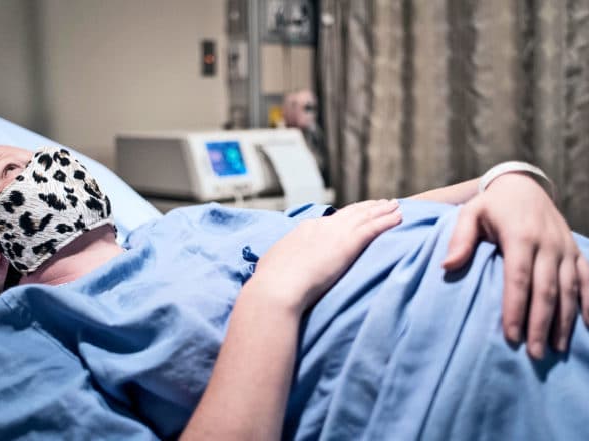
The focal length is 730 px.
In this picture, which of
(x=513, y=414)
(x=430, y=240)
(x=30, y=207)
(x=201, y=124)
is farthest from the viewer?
(x=201, y=124)

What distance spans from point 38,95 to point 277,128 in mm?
844

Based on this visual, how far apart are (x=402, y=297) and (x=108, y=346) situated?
35cm

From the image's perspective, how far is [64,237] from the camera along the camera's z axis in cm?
105

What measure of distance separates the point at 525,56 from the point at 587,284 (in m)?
1.64

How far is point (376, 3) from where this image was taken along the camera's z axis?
98.5 inches

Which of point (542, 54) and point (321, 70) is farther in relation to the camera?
point (321, 70)

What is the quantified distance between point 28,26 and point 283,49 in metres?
0.95

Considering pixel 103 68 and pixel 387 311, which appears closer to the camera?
pixel 387 311

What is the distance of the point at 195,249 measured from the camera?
1044mm

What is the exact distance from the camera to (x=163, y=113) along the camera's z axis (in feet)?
8.00

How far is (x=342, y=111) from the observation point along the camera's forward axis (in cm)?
263

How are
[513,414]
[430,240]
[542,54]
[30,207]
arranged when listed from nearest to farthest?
1. [513,414]
2. [430,240]
3. [30,207]
4. [542,54]

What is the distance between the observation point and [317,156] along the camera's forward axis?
2.71 metres

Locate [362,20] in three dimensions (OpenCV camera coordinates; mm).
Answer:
(240, -704, 2554)

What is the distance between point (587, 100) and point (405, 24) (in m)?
0.70

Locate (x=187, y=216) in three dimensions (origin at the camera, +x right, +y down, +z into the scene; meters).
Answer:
(-0.18, -0.01, 1.20)

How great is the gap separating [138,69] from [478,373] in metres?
1.87

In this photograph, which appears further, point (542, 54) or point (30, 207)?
point (542, 54)

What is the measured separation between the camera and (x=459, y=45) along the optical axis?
7.74 ft

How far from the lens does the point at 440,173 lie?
2423 millimetres

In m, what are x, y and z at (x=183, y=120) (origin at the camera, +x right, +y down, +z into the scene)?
(-0.39, -0.35, 2.50)

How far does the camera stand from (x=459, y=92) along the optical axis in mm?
2373
